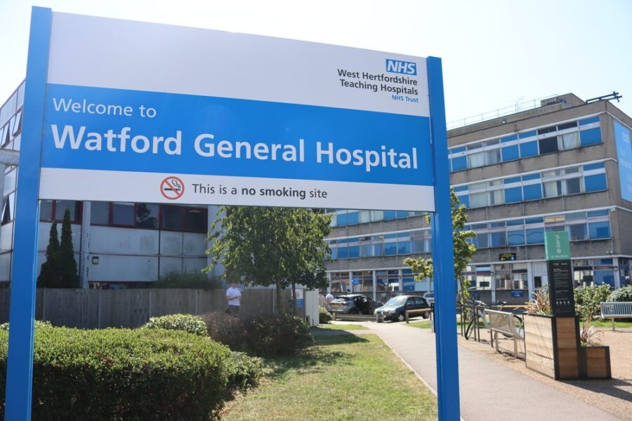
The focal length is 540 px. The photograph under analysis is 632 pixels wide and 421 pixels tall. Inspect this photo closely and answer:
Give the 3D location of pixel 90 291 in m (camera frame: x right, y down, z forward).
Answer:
(-7.22, 2.59, 17.27)

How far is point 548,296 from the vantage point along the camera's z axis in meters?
12.0

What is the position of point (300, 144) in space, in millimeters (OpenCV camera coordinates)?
(-121, -531, 4316)

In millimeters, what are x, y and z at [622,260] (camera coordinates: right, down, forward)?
(21671, 3550, 38156)

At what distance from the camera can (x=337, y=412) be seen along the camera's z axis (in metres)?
6.99

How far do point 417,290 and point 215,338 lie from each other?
40138mm

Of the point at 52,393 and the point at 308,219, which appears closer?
the point at 52,393

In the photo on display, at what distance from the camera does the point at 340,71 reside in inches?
178

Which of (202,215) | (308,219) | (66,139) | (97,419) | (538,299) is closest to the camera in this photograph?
(66,139)

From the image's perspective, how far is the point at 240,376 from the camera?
8859mm

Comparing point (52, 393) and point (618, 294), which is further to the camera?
point (618, 294)

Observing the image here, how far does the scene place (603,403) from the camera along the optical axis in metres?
7.56

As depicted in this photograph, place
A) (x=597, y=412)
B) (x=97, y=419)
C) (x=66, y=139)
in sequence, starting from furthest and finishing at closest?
(x=597, y=412) → (x=97, y=419) → (x=66, y=139)

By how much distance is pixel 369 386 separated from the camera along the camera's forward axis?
28.6 ft

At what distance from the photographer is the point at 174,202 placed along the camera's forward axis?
13.0 ft

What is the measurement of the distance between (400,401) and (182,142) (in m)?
5.27

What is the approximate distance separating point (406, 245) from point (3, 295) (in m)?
39.9

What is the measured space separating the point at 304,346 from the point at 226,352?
21.2ft

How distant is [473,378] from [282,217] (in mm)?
7745

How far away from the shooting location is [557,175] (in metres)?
41.8

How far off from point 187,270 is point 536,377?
15.3 m

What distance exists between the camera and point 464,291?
73.2ft

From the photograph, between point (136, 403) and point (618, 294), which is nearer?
point (136, 403)
